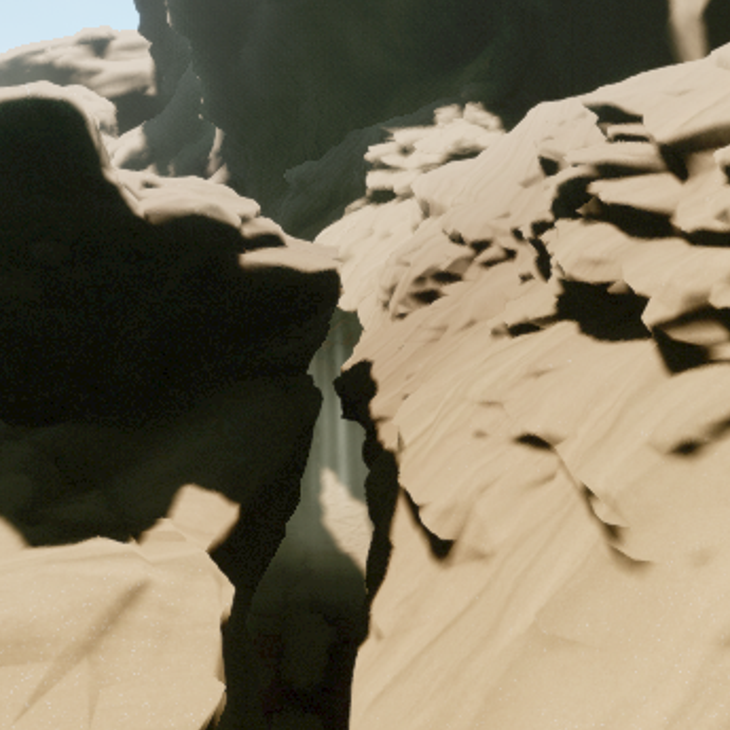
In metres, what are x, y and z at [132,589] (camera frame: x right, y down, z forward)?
(-2.08, 2.01, 6.71)

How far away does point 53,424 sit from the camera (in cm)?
1172

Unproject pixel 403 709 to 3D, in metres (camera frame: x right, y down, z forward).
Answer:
(0.47, 3.71, 7.72)

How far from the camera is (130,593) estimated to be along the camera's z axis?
6676mm

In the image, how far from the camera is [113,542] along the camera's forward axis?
24.0 ft

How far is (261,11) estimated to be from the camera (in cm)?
5021

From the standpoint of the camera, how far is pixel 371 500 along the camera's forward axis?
11.3 m

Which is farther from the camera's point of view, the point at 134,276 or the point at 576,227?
the point at 134,276

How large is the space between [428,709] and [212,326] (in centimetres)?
709

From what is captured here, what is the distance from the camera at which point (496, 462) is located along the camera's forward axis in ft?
29.9

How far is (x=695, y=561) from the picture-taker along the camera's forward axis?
6002mm

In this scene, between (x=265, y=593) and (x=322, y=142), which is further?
(x=322, y=142)

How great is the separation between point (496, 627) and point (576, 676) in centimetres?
131

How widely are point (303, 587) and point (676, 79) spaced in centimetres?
1918

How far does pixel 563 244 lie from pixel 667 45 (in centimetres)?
1527

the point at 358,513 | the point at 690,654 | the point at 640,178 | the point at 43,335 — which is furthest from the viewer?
the point at 358,513

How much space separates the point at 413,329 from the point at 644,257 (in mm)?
8355

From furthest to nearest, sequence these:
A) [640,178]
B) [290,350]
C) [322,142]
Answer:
1. [322,142]
2. [290,350]
3. [640,178]

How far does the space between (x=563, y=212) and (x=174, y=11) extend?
6083 cm

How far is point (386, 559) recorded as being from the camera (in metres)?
10.0

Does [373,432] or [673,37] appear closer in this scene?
[373,432]

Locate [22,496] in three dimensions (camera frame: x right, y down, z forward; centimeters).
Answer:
(-375, 141, 822)

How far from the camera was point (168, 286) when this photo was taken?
39.5ft
